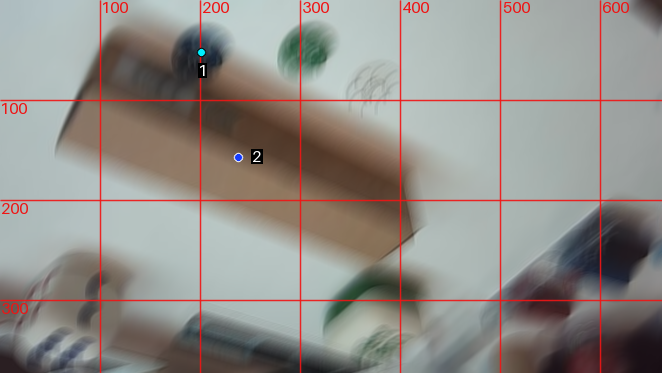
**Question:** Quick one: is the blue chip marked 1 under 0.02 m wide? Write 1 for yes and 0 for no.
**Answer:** 0

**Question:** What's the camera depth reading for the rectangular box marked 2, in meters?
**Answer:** 0.397

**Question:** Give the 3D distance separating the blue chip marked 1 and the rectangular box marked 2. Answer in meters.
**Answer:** 0.088

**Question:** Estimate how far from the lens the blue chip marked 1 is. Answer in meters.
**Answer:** 0.412

